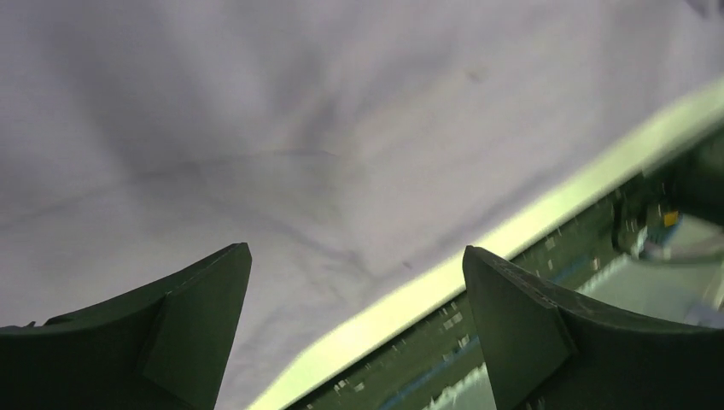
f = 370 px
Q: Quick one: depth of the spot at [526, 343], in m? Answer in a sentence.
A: From where the picture was taken, the spot at [526, 343] is about 0.093 m away.
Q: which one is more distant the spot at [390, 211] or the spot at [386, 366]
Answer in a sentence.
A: Of the spot at [390, 211] and the spot at [386, 366], the one farther from the camera is the spot at [386, 366].
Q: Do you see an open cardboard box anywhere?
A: no
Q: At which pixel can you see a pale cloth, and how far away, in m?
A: [299, 128], 0.183 m
